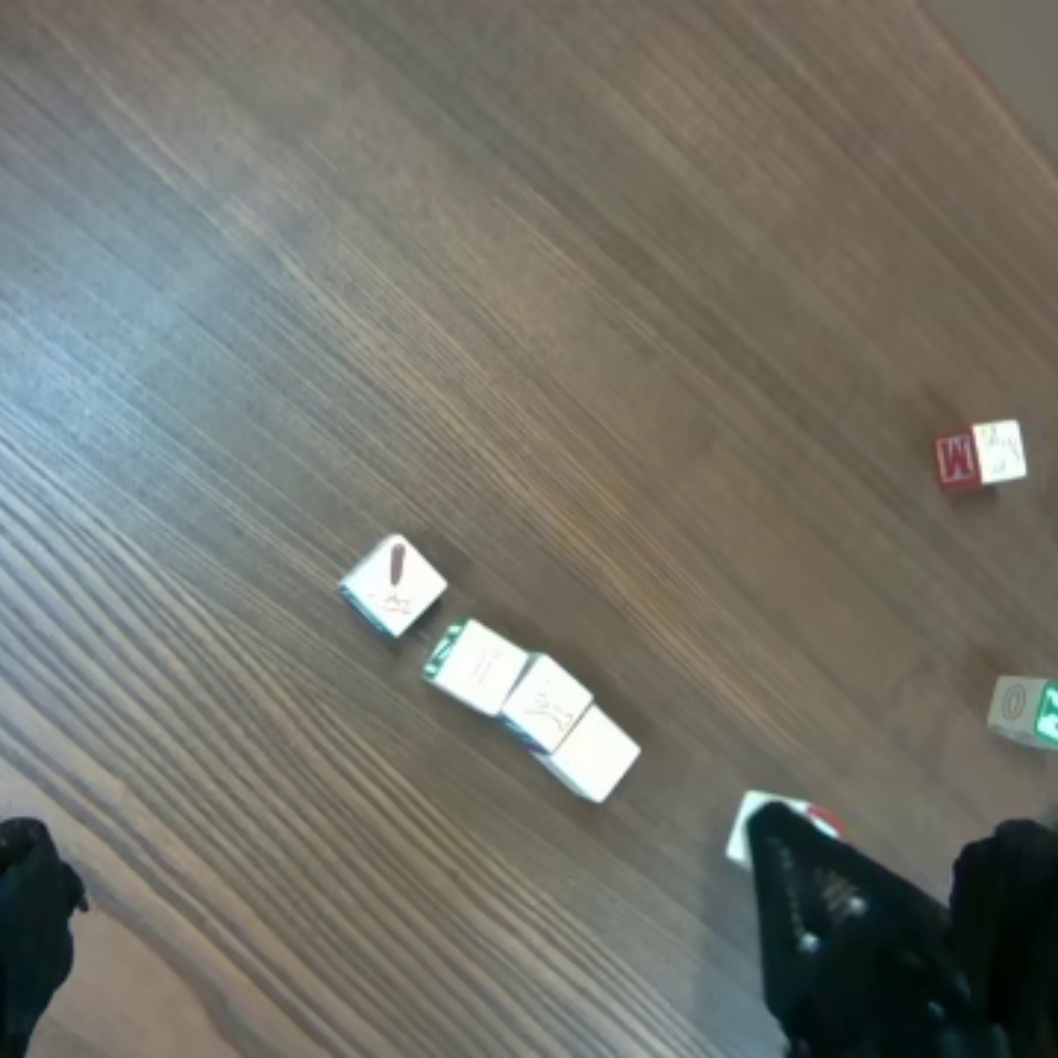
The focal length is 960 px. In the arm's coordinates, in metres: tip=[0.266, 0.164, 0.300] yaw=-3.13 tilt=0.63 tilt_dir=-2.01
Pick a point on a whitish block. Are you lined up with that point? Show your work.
Whitish block: at (395, 586)
Where the gripper would land if lowered vertically: (295, 685)
Error right in the picture ≈ 0.035 m
Error up in the picture ≈ 0.041 m
Picture right, in the arm's axes = (cos(yaw), sin(yaw)) = (cos(-3.13), sin(-3.13)) = (-1.000, -0.012)
Picture up, in the arm's axes = (-sin(yaw), cos(yaw)) = (0.012, -1.000)
Move = error right · picture right + error up · picture up = 0.035 · (-1.000, -0.012) + 0.041 · (0.012, -1.000) = (-0.035, -0.041) m
New position = tip + move = (0.266, 0.164) + (-0.035, -0.041) = (0.231, 0.123) m
Length of the move = √((-0.035)² + (-0.041)²) = 0.054 m
Lined up (within 0.02 m)? 0.054 ≥ 0.02, so no
